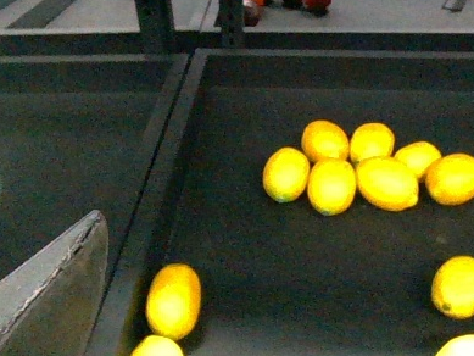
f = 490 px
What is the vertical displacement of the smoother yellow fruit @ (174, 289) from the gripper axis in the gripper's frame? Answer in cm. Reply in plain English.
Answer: Seen from the wrist camera, the smoother yellow fruit @ (174, 289) sits off the gripper axis vertically, at 33.6 cm down.
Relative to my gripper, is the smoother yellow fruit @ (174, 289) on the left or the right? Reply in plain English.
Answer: With respect to the fingers, the smoother yellow fruit @ (174, 289) is located on the left.
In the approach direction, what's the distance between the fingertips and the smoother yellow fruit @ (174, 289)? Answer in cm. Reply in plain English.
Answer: The gripper's remaining advance to be level with the smoother yellow fruit @ (174, 289) is 27.7 cm.
